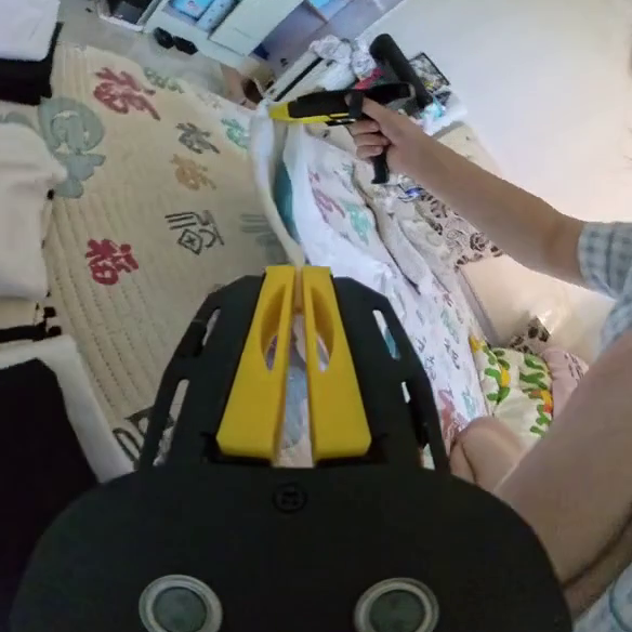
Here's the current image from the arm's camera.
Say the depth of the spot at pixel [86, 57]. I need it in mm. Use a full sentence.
The distance from the camera to the spot at pixel [86, 57] is 260mm.
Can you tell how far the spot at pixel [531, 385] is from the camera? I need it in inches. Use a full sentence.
From the lens, the spot at pixel [531, 385] is about 48.8in away.
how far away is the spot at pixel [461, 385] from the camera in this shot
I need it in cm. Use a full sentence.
From the lens, the spot at pixel [461, 385] is about 90.7cm away.
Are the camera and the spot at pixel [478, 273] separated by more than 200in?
no
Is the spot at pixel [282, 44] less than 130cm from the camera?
no
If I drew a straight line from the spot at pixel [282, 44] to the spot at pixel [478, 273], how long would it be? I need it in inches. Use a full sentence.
A string stretched from the spot at pixel [282, 44] to the spot at pixel [478, 273] would measure 100.1in.
